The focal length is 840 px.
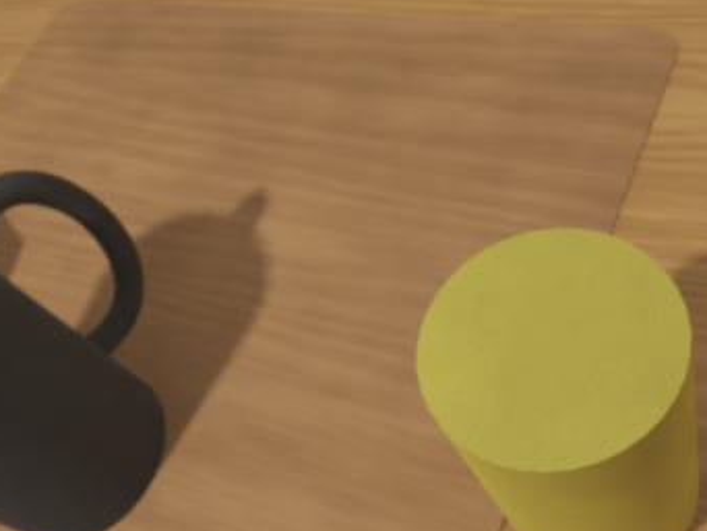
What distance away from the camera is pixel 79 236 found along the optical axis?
0.365 m

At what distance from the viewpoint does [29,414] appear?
23.7 cm

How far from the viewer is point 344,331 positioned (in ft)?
0.950

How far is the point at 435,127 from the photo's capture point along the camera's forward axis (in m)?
0.325

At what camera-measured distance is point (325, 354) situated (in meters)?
0.287

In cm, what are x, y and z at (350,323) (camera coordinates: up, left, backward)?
(-2.0, 0.1, -29.1)

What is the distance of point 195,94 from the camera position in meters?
0.389

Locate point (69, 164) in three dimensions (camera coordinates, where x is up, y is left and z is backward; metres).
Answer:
(0.045, 0.129, -0.394)

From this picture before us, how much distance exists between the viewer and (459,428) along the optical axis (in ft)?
0.531

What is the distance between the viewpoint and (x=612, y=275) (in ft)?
0.550

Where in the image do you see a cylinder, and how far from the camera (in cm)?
[569, 395], 15.7 cm
